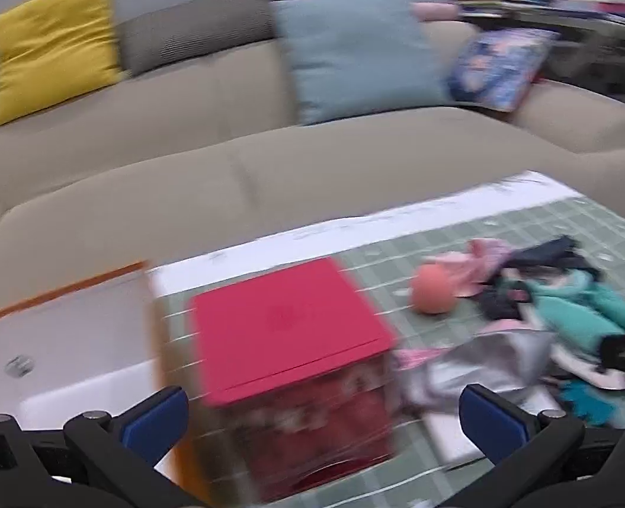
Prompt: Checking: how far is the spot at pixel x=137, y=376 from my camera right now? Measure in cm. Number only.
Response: 43.5

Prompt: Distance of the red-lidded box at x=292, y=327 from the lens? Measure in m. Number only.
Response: 0.289

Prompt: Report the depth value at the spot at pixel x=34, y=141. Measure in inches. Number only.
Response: 45.1

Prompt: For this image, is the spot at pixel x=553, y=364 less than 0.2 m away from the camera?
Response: No

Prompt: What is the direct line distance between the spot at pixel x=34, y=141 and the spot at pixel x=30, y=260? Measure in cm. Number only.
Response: 59.9

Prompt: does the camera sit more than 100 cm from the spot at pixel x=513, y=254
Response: No

